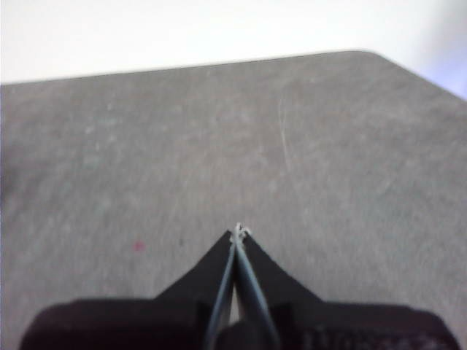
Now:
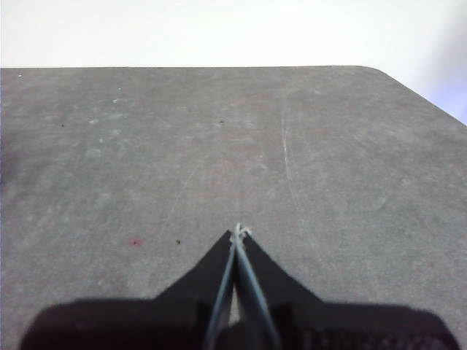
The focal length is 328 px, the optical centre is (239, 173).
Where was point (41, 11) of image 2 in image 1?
[30, 24]
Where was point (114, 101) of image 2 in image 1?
[108, 108]
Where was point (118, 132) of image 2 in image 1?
[114, 138]
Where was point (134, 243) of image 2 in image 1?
[137, 247]
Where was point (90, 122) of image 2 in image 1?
[86, 130]
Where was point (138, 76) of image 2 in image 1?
[131, 80]
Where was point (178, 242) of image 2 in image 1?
[181, 243]
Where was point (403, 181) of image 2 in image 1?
[407, 162]
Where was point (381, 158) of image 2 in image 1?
[382, 141]
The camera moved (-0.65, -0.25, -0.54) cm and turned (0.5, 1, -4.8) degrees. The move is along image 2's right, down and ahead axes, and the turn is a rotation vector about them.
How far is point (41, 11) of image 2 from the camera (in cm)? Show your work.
Same point in image 1: (30, 24)
Lens distortion: small
Corrected for the turn = (30, 24) rotated by (-0.5, -1, 4.8) degrees = (36, 9)
Parallax in x = 36 − 41 = -5 px, too small to triangulate
Estimated depth ≈ 63.2 cm
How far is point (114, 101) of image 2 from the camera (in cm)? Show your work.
Same point in image 1: (108, 108)
Lens distortion: small
Corrected for the turn = (108, 108) rotated by (-0.5, -1, 4.8) degrees = (107, 100)
Parallax in x = 107 − 114 = -7 px, too small to triangulate
Estimated depth ≈ 55.1 cm
